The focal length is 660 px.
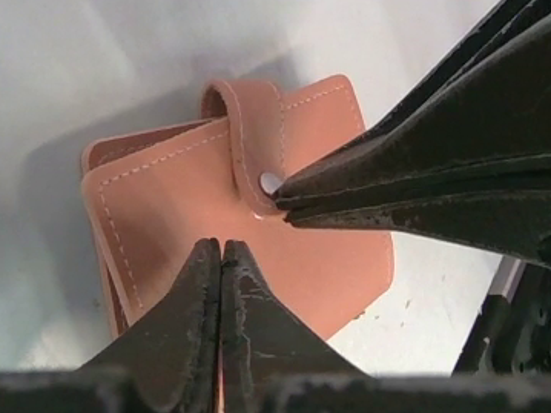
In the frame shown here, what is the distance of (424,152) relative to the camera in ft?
0.407

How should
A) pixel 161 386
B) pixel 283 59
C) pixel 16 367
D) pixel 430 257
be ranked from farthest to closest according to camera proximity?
pixel 430 257, pixel 283 59, pixel 16 367, pixel 161 386

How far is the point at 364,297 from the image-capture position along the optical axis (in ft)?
0.697

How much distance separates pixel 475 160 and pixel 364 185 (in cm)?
3.1

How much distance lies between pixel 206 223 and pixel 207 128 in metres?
0.024

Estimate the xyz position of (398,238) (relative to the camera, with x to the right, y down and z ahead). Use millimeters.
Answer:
(49, 13, 274)

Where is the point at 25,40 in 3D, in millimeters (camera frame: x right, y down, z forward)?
(-55, -36, 140)

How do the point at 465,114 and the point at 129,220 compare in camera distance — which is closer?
the point at 465,114

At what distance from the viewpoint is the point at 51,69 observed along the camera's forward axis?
0.145m

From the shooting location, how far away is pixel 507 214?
115mm

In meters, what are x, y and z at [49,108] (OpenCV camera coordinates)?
(-0.051, -0.022, 0.145)

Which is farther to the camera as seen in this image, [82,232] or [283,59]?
[283,59]

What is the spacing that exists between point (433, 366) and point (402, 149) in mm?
194

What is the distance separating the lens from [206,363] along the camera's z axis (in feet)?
0.271

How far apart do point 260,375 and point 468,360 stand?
10.76 inches

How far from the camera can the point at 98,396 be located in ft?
0.108

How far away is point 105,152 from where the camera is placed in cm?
15.3

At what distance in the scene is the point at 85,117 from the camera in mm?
152

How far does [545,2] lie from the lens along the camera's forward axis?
0.133m

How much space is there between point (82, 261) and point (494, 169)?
93 millimetres

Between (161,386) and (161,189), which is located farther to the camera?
(161,189)

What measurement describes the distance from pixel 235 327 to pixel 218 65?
0.366ft

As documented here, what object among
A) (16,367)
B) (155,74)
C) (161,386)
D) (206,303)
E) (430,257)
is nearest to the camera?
(161,386)
